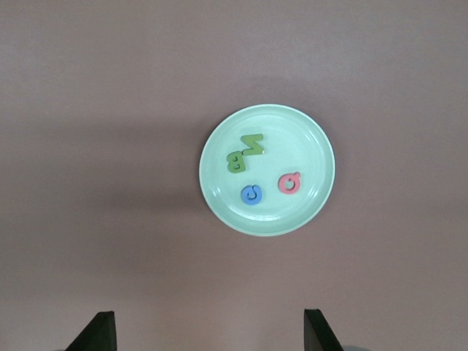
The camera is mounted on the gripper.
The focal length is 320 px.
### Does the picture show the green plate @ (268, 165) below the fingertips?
No.

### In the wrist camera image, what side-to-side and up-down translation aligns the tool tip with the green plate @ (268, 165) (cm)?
The alignment correction needed for the green plate in the gripper's frame is 7.0 centimetres right and 7.3 centimetres up.

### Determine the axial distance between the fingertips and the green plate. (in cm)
Along the gripper's pointing direction, the green plate lies ahead of the fingertips by 32.7 centimetres.

